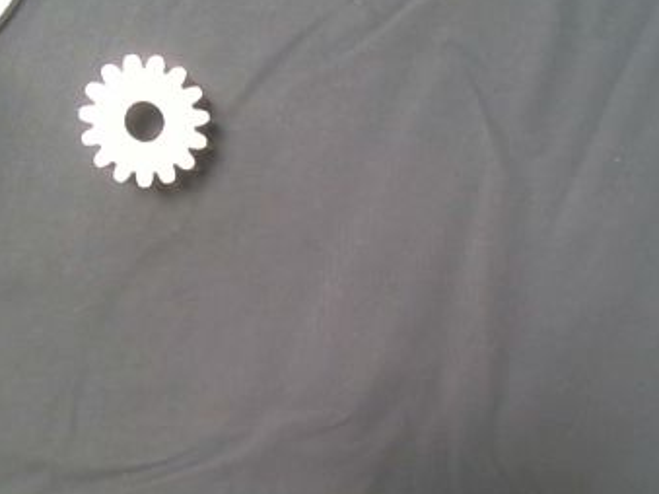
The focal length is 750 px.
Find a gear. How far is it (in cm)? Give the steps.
Position in the image: (142, 119)
Endpoints: (84, 121), (208, 121)
Apparent span = 208 - 84 = 124 px
Real span ≈ 5.1 cm
Depth = focal length · real span / apparent span = 750 · 5.1 / 124 = 30.8 cm
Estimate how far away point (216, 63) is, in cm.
32.7
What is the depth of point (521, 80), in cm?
34.0
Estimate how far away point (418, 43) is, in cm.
33.3
